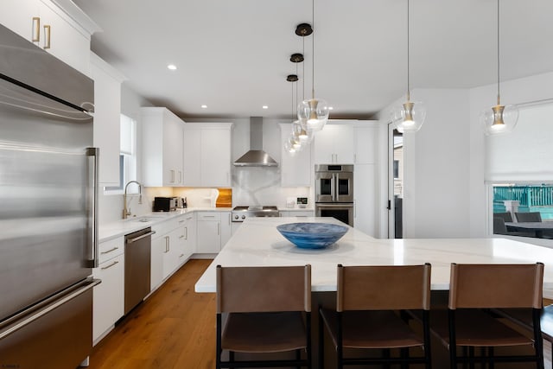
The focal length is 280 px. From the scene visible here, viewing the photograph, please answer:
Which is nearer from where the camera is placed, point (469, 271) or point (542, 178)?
point (469, 271)

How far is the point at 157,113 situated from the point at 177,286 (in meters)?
2.55

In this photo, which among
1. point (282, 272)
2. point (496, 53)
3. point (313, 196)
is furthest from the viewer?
point (313, 196)

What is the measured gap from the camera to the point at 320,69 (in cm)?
325

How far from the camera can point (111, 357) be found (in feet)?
7.14

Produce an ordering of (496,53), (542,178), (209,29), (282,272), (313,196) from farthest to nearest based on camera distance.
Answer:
1. (313,196)
2. (542,178)
3. (496,53)
4. (209,29)
5. (282,272)

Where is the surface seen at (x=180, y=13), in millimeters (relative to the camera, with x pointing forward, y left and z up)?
(2178, 747, 1326)

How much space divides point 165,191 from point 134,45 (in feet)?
9.75

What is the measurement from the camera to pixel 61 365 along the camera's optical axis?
1.69 meters

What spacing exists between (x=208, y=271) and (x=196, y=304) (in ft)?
6.45

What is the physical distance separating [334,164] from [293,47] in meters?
2.83

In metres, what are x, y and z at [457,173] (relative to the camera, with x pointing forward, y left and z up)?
(3.98, -2.56, 0.16)

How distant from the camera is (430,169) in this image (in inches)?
156

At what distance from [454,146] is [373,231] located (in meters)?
1.98

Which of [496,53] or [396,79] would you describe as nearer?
[496,53]

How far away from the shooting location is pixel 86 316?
75.4 inches

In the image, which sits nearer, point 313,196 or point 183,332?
point 183,332

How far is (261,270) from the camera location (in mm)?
1231

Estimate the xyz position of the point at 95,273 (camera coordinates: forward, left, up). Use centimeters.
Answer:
(222, 143, -70)

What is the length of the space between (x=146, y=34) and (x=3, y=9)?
1.17 m

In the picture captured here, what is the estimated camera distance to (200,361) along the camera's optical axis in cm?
210

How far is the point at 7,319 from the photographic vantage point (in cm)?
130

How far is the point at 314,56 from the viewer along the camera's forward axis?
115 inches
